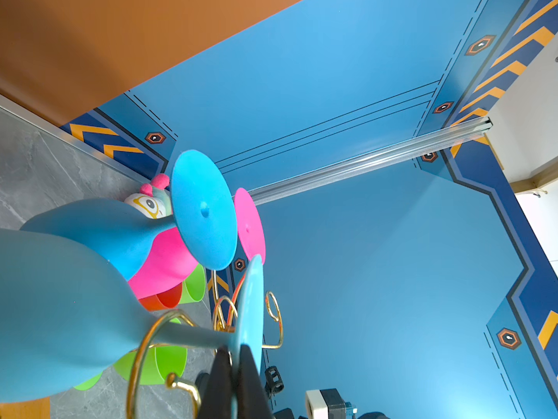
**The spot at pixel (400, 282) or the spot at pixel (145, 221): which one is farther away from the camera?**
spot at pixel (400, 282)

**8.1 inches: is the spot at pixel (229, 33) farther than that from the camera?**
Yes

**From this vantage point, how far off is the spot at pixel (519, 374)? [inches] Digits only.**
29.1

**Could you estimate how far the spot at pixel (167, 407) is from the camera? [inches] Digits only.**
21.3

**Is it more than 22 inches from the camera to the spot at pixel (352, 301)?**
Yes

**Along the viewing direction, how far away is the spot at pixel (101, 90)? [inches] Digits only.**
16.2

